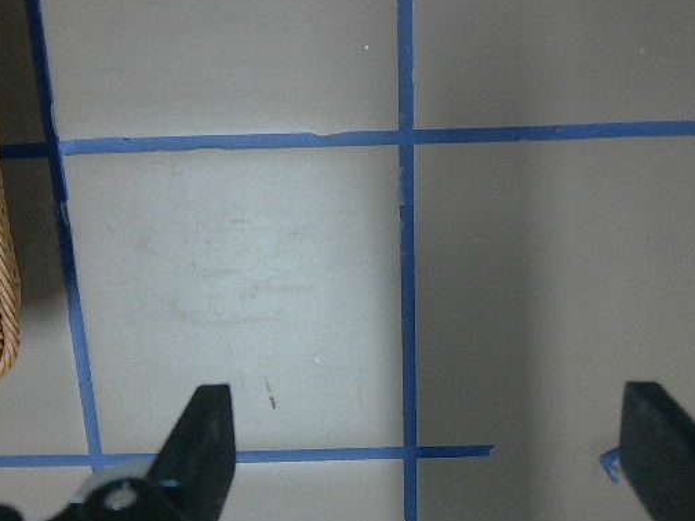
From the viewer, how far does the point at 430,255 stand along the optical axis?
445mm

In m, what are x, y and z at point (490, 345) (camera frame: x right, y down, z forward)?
(0.102, 0.061, 0.460)

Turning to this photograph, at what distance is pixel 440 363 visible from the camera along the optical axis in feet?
1.527

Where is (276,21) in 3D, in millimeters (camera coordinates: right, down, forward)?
(-45, -153, 410)

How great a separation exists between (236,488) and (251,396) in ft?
0.257

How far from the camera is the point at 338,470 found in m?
0.492

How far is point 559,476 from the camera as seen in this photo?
48.5cm

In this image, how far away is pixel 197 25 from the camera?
1.355 feet

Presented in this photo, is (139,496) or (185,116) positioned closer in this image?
(139,496)

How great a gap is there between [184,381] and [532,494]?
27.5 centimetres

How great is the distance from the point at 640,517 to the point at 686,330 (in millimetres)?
155

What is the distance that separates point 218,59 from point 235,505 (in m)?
0.328

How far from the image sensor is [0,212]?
0.400 metres

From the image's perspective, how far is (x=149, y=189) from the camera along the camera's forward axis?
17.42 inches

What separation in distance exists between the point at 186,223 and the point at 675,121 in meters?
0.334

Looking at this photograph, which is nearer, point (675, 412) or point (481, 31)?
point (675, 412)

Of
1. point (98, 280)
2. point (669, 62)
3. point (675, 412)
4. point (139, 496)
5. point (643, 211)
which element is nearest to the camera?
point (139, 496)

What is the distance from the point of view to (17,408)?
1.610ft

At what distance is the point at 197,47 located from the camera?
0.417 metres

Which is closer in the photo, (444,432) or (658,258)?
(658,258)

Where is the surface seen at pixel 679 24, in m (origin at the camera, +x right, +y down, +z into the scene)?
(0.211, -0.151, 0.396)

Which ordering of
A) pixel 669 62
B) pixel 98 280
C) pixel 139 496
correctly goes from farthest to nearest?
pixel 98 280, pixel 669 62, pixel 139 496

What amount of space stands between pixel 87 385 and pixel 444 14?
1.185 ft
